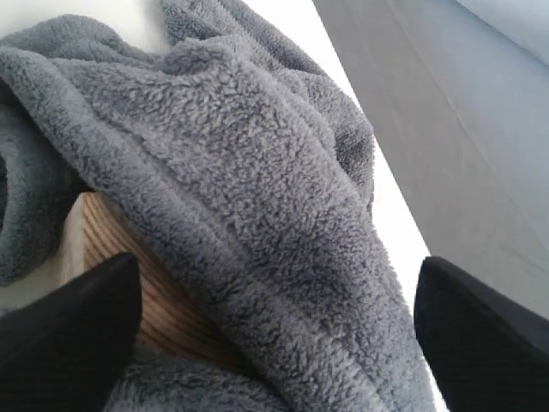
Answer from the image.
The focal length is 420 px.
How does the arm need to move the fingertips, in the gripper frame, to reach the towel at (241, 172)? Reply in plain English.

Reaching the towel at (241, 172) means the fingers travel 1.2 cm to the left, 2.9 cm up and 3.5 cm forward.

